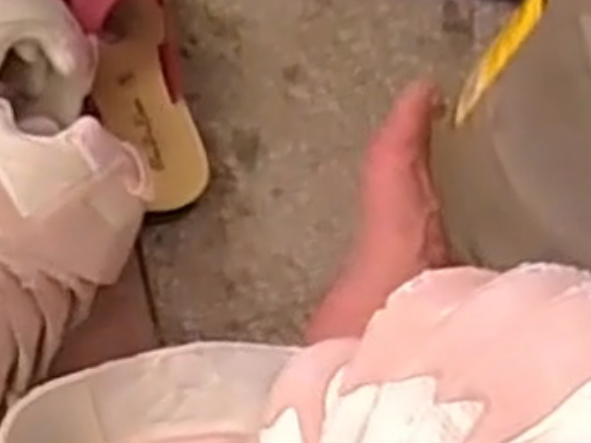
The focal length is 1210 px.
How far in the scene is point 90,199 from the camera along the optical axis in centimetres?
67.0

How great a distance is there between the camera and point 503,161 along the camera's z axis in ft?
2.311

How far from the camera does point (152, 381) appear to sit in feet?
2.208

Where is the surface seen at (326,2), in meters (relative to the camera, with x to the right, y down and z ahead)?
(0.018, -0.151, 0.877)

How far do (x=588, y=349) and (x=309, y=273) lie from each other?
0.409 m

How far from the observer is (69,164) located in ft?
2.148

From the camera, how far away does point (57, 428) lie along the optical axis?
634mm

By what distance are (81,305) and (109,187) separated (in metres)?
0.075

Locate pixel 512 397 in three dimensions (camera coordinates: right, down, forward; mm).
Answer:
(69, 58, 414)

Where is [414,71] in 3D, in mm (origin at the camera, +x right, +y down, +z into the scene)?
(77, -101, 868)

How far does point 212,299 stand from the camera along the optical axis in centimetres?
78.7

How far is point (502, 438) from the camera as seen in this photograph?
40.3 cm

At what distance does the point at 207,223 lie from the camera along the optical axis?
0.811 m

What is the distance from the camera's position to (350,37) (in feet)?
2.850
